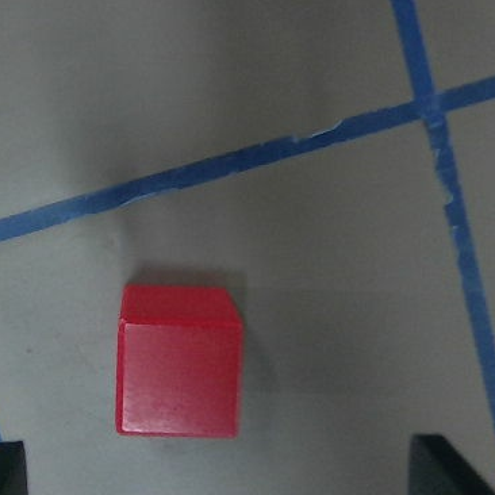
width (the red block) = 0.047 m
